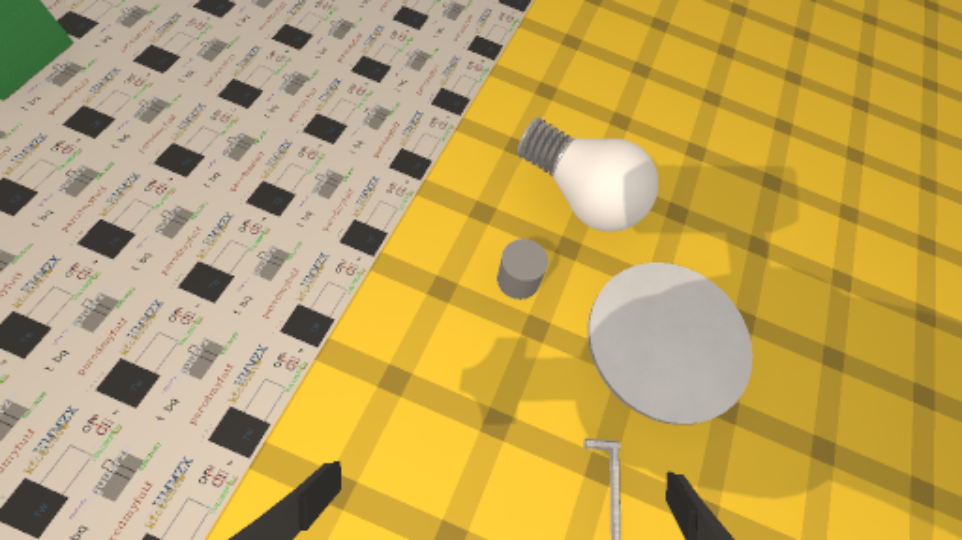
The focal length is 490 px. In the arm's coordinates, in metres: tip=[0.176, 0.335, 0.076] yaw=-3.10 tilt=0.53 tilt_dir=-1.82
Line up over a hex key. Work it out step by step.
Hex key: pixel (614, 480)
Where the gripper would land: (479, 493)
Error right in the picture ≈ 0.064 m
Error up in the picture ≈ 0.008 m
Picture right, in the arm's axes = (cos(yaw), sin(yaw)) = (cos(-3.10), sin(-3.10)) = (-0.999, -0.042)
Picture up, in the arm's axes = (-sin(yaw), cos(yaw)) = (0.042, -0.999)
Move = error right × picture right + error up × picture up = 0.064 × (-0.999, -0.042) + 0.008 × (0.042, -0.999) = (-0.064, -0.011) m
New position = tip + move = (0.176, 0.335) + (-0.064, -0.011) = (0.112, 0.324) m
Distance to move = √((-0.064)² + (-0.011)²) = 0.065 m
Lined up to begin with (within 0.02 m)? 0.065 ≥ 0.02, so no
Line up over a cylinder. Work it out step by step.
Cylinder: pixel (522, 269)
Where the gripper would land: (479, 493)
Error right in the picture ≈ 0.014 m
Error up in the picture ≈ 0.109 m
Picture right, in the arm's axes = (cos(yaw), sin(yaw)) = (cos(-3.10), sin(-3.10)) = (-0.999, -0.042)
Picture up, in the arm's axes = (-sin(yaw), cos(yaw)) = (0.042, -0.999)
Move = error right × picture right + error up × picture up = 0.014 × (-0.999, -0.042) + 0.109 × (0.042, -0.999) = (-0.009, -0.109) m
New position = tip + move = (0.176, 0.335) + (-0.009, -0.109) = (0.167, 0.226) m
Distance to move = √((-0.009)² + (-0.109)²) = 0.109 m
Lined up to begin with (within 0.02 m)? 0.109 ≥ 0.02, so no
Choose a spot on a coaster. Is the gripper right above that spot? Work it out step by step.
Coaster: pixel (670, 344)
Where the gripper would land: (479, 493)
Error right in the picture ≈ 0.100 m
Error up in the picture ≈ 0.082 m
Picture right, in the arm's axes = (cos(yaw), sin(yaw)) = (cos(-3.10), sin(-3.10)) = (-0.999, -0.042)
Picture up, in the arm's axes = (-sin(yaw), cos(yaw)) = (0.042, -0.999)
Move = error right × picture right + error up × picture up = 0.100 × (-0.999, -0.042) + 0.082 × (0.042, -0.999) = (-0.096, -0.086) m
New position = tip + move = (0.176, 0.335) + (-0.096, -0.086) = (0.080, 0.249) m
Distance to move = √((-0.096)² + (-0.086)²) = 0.129 m
Lined up (within 0.02 m)? 0.129 ≥ 0.02, so no
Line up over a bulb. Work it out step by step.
Bulb: pixel (595, 175)
Where the gripper would land: (479, 493)
Error right in the picture ≈ 0.048 m
Error up in the picture ≈ 0.158 m
Picture right, in the arm's axes = (cos(yaw), sin(yaw)) = (cos(-3.10), sin(-3.10)) = (-0.999, -0.042)
Picture up, in the arm's axes = (-sin(yaw), cos(yaw)) = (0.042, -0.999)
Move = error right × picture right + error up × picture up = 0.048 × (-0.999, -0.042) + 0.158 × (0.042, -0.999) = (-0.041, -0.160) m
New position = tip + move = (0.176, 0.335) + (-0.041, -0.160) = (0.135, 0.175) m
Distance to move = √((-0.041)² + (-0.160)²) = 0.165 m
Lined up to begin with (within 0.02 m)? 0.165 ≥ 0.02, so no
